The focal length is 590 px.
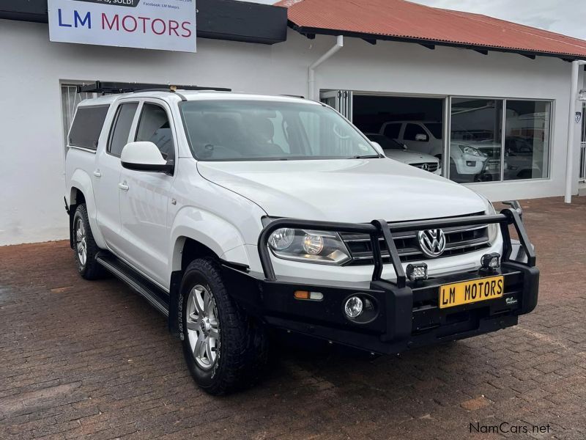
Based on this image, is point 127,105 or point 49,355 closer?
point 49,355

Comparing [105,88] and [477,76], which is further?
[477,76]

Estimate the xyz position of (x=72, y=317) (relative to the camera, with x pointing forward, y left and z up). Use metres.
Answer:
(5.25, 1.97, -0.87)

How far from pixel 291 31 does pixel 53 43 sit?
407 centimetres

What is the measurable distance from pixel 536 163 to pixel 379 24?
5.98m

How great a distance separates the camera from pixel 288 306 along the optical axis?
3.04 m

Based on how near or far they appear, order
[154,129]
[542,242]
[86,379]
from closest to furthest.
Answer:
1. [86,379]
2. [154,129]
3. [542,242]

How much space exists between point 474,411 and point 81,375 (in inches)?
101

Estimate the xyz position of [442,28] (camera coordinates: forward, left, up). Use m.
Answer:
(12.54, -3.19, 4.09)

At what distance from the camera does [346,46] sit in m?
11.1

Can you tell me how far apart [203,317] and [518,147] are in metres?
12.2

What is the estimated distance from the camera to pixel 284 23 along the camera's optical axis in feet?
32.6

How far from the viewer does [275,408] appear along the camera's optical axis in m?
3.50

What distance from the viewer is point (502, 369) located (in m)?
4.05

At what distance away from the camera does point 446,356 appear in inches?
170

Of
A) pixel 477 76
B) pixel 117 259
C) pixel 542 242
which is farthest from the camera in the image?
pixel 477 76

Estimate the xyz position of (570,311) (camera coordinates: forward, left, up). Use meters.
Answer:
(5.33, -2.52, -0.83)

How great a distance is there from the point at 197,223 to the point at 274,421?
1260mm

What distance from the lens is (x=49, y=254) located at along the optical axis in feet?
26.0

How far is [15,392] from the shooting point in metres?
3.77

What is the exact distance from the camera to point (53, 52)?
8492 mm

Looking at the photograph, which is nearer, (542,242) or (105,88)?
(105,88)

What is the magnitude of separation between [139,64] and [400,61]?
5254mm
